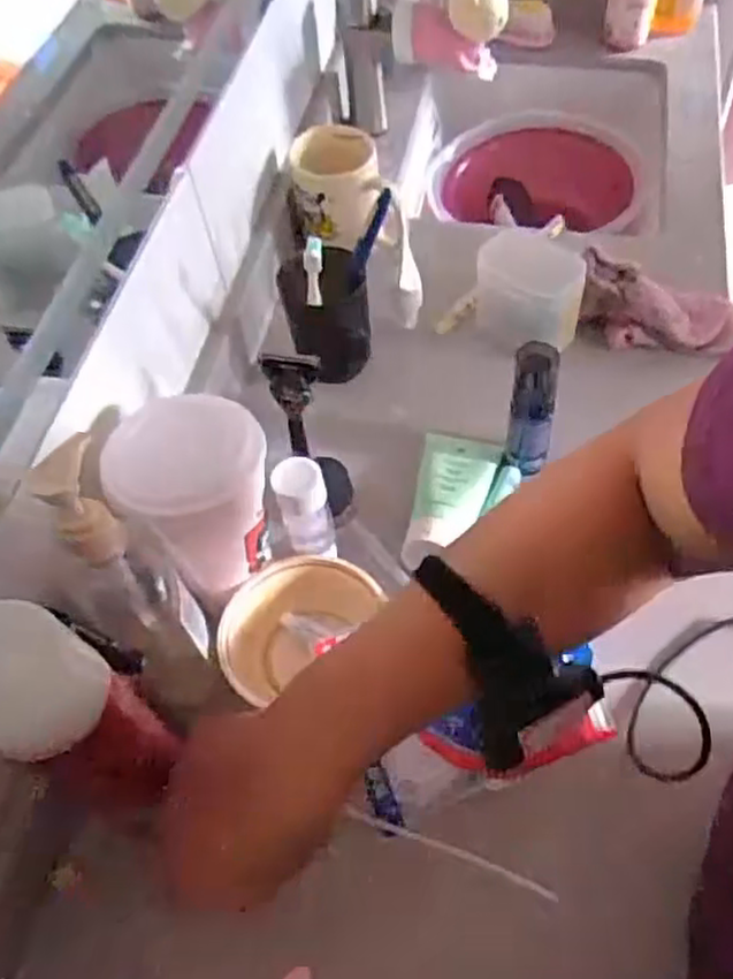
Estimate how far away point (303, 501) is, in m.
0.542
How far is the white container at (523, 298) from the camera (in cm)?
69.6
